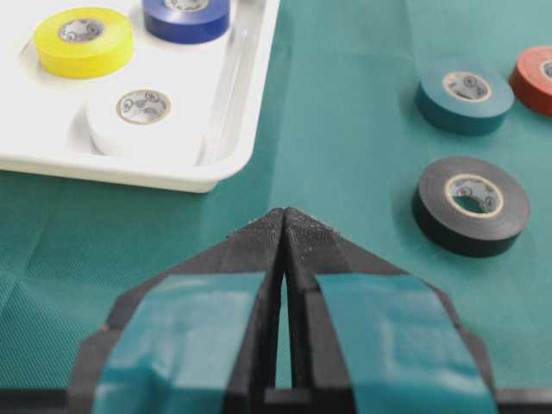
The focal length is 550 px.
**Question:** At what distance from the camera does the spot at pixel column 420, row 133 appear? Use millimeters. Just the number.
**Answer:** 355

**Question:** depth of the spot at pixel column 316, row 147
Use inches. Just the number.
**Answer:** 13.4

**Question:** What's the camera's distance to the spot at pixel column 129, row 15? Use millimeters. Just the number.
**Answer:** 421

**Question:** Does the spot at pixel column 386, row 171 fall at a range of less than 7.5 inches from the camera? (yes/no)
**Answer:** No.

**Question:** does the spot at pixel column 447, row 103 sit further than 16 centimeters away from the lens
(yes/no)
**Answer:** Yes.

